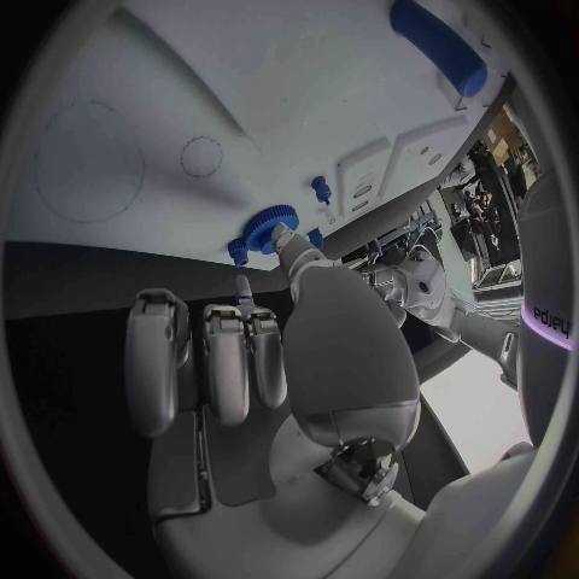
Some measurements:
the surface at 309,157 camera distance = 10.2 cm
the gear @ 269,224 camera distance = 14.6 cm
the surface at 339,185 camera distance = 14.6 cm
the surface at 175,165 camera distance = 6.4 cm
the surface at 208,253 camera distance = 16.0 cm
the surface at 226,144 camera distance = 6.9 cm
